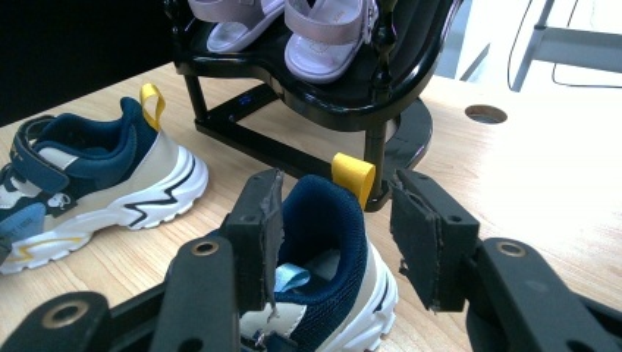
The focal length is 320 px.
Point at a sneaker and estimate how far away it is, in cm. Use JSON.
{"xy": [96, 175], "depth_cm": 24.2}
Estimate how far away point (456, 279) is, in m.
0.075
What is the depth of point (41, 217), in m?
0.241
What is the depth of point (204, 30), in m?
0.365
